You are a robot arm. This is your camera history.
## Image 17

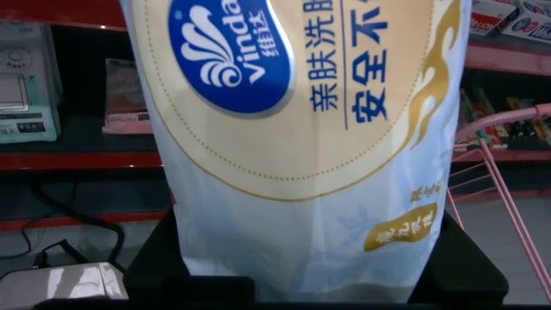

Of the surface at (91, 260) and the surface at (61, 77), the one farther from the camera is the surface at (91, 260).
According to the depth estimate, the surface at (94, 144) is 64.4 centimetres from the camera.
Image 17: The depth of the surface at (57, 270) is 83.4 centimetres.
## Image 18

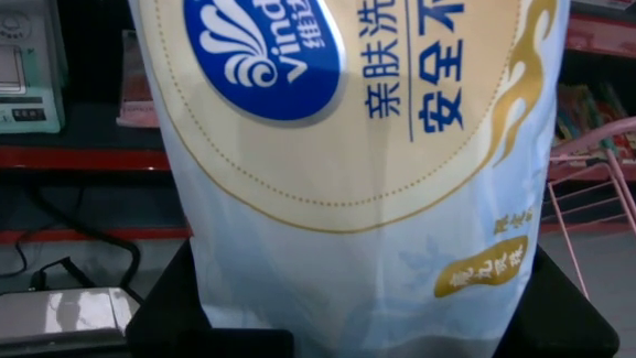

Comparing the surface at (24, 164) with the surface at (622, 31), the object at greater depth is the surface at (24, 164).
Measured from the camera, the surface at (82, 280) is 95.2 centimetres away.
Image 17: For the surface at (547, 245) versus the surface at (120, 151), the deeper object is the surface at (547, 245).
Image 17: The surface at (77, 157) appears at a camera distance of 63.0 centimetres.
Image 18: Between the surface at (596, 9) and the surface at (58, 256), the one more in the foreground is the surface at (596, 9).
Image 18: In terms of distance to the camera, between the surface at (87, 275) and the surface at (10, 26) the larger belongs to the surface at (87, 275).
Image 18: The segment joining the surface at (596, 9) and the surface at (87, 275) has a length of 118.6 centimetres.
